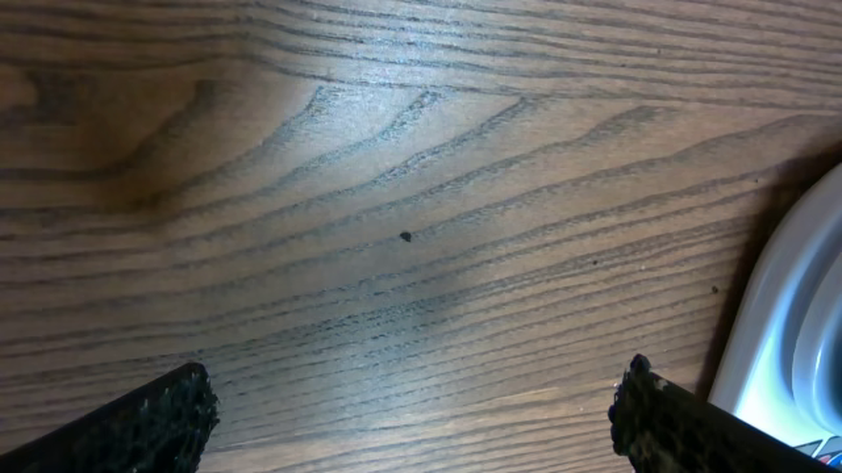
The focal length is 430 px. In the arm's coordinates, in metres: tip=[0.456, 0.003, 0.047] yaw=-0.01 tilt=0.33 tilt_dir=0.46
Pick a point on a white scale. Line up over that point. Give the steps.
White scale: at (779, 376)
Where the gripper would land: (373, 289)
Gap right in the picture ≈ 0.190 m
Gap up in the picture ≈ -0.060 m
Picture right, in the arm's axes = (cos(yaw), sin(yaw)) = (cos(-0.01), sin(-0.01)) = (1.000, -0.010)
Picture up, in the arm's axes = (-sin(yaw), cos(yaw)) = (0.010, 1.000)
Move = gap right × picture right + gap up × picture up = 0.190 × (1.000, -0.010) + (-0.060) × (0.010, 1.000) = (0.189, -0.062) m
Target = tip + move = (0.456, 0.003) + (0.189, -0.062) = (0.645, -0.059) m
Distance to move = √(0.189² + (-0.062)²) = 0.199 m
Already lined up (within 0.02 m)? 0.199 ≥ 0.02, so no
